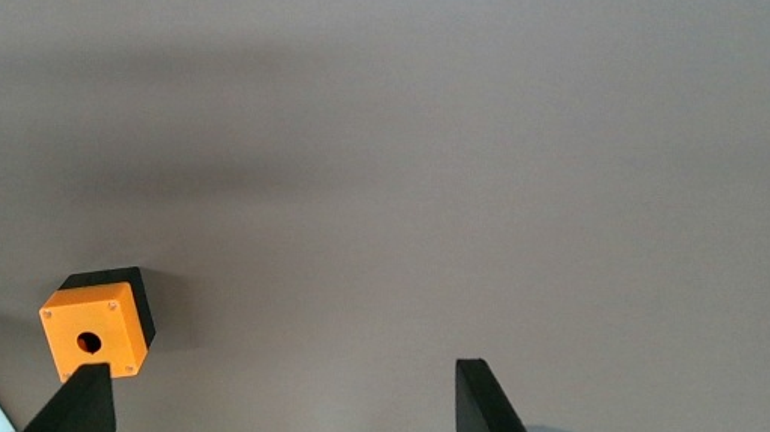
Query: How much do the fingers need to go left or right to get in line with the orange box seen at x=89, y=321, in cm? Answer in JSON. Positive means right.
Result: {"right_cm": -18.8}
